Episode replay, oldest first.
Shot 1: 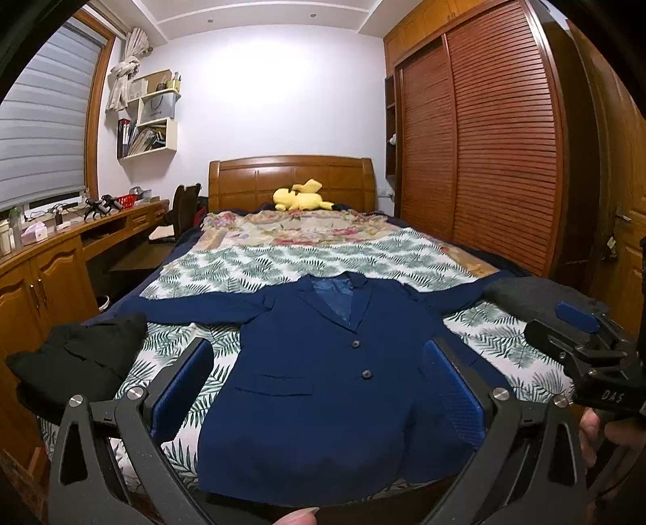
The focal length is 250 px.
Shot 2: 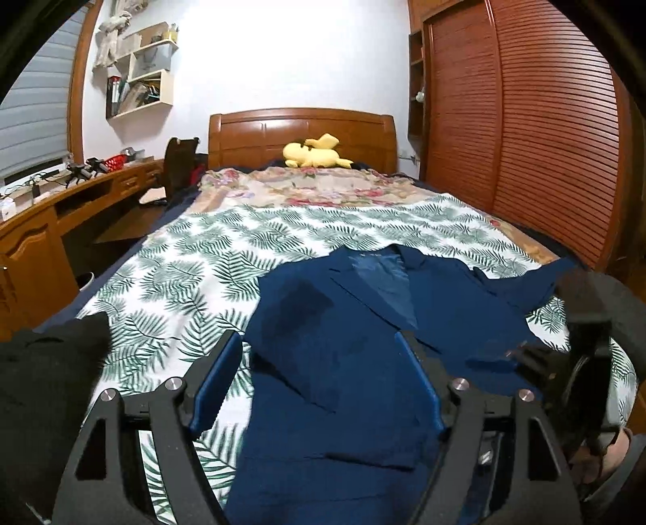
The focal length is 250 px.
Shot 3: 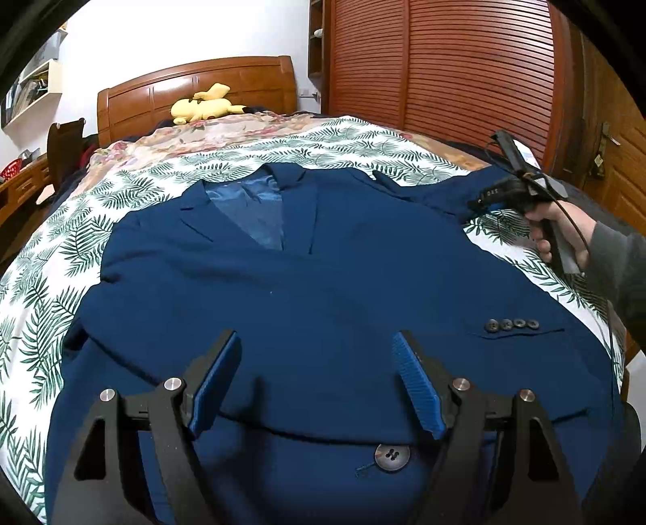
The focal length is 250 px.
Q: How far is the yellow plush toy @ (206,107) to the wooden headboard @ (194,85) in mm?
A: 311
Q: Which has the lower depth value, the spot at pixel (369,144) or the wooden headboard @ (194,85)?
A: spot at pixel (369,144)
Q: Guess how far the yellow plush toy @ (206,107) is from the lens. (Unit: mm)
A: 1146
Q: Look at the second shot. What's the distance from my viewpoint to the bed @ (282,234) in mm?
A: 675
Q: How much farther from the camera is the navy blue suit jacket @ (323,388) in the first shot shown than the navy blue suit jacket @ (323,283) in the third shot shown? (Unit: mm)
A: 144
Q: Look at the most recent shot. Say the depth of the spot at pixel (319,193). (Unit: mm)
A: 367
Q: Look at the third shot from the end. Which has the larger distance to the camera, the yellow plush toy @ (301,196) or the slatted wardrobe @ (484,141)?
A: yellow plush toy
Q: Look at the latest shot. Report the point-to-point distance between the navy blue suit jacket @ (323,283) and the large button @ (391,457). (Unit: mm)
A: 149
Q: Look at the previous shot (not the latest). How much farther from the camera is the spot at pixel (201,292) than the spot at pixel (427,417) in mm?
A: 353
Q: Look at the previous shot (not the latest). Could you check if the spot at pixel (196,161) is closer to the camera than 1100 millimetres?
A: No
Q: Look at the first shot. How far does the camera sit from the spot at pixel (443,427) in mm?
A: 262
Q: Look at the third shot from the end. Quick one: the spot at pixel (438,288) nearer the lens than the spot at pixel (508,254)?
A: Yes
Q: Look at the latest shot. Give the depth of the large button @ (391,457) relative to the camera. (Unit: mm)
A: 98
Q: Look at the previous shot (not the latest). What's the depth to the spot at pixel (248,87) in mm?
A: 1440
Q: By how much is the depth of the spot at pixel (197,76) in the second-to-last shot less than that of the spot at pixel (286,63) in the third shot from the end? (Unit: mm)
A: 346
